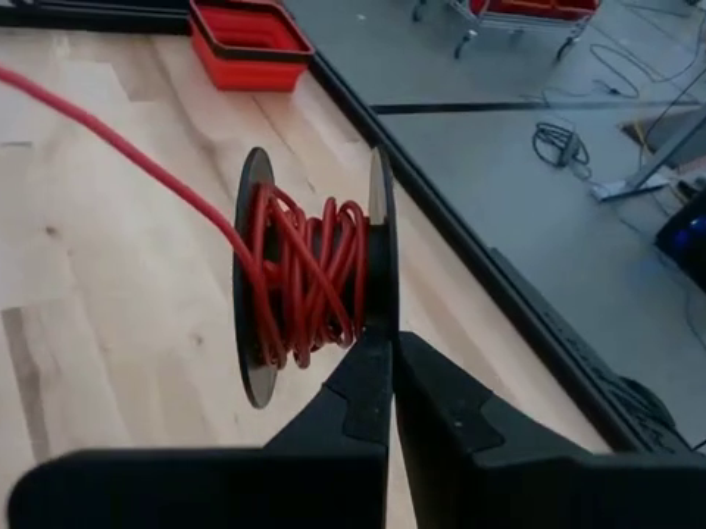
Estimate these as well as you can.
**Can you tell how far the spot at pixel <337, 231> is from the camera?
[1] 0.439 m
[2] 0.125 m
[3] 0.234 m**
2

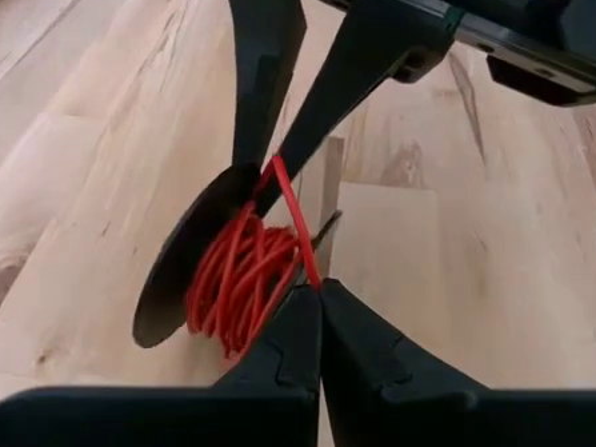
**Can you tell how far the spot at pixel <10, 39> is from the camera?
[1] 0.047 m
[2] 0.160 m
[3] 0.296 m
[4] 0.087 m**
3

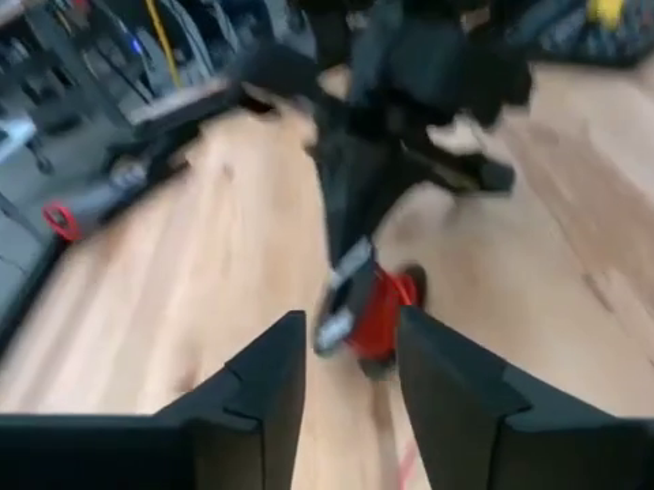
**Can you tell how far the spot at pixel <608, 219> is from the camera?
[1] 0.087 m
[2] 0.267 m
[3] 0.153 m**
2

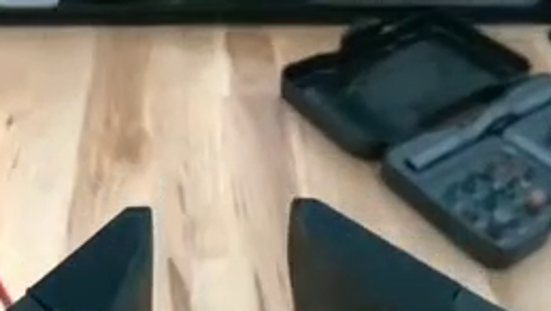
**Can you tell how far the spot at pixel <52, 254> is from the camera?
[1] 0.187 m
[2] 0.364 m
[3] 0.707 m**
2

